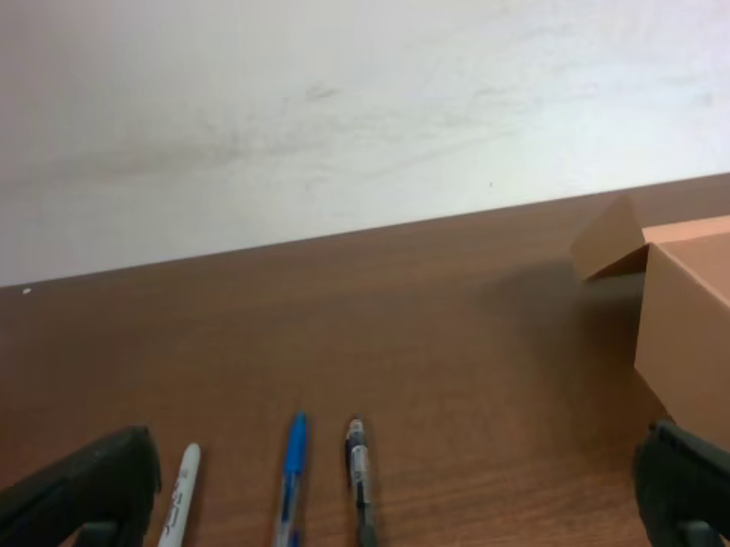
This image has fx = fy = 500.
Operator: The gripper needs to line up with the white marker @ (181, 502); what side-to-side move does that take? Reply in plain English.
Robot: The side offset from the fingertips to the white marker @ (181, 502) works out to 13.0 cm to the left.
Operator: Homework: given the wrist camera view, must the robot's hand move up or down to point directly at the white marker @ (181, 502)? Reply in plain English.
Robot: Per the wrist feed, pointing the jaws at the white marker @ (181, 502) needs a move down.
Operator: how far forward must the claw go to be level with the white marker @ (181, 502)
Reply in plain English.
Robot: Moving straight along its axis, the tool tip reaches the level of the white marker @ (181, 502) after 12.9 cm.
